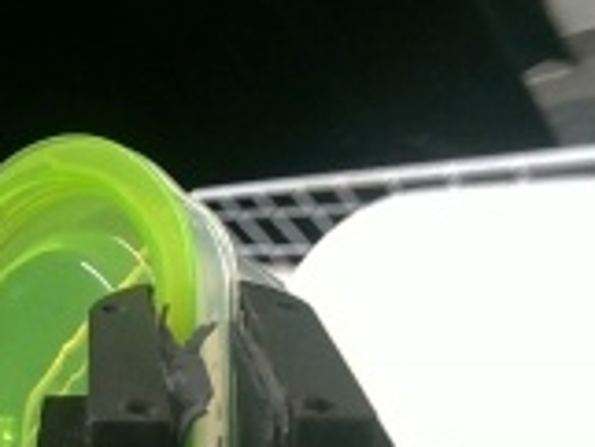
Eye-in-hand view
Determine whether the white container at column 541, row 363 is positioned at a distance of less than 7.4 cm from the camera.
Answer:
no
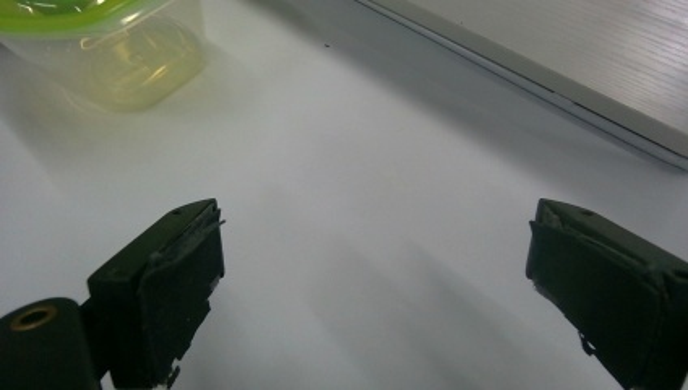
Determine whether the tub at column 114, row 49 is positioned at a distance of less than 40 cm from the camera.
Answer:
yes
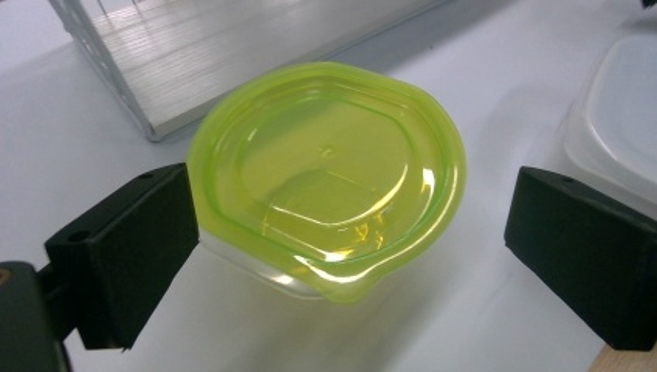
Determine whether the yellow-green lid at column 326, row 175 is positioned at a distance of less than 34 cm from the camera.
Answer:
yes
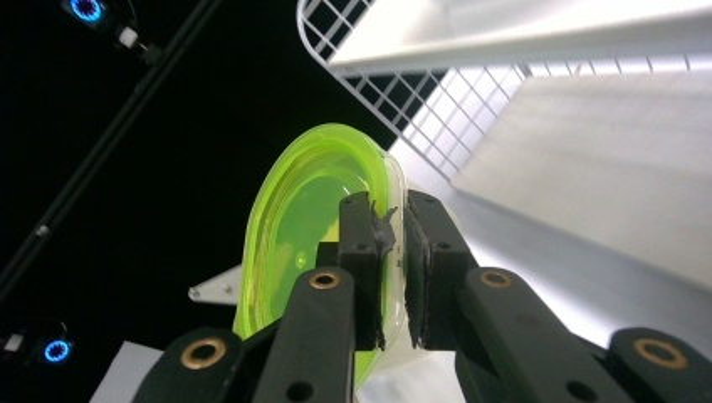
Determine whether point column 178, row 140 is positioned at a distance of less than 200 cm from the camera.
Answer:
yes
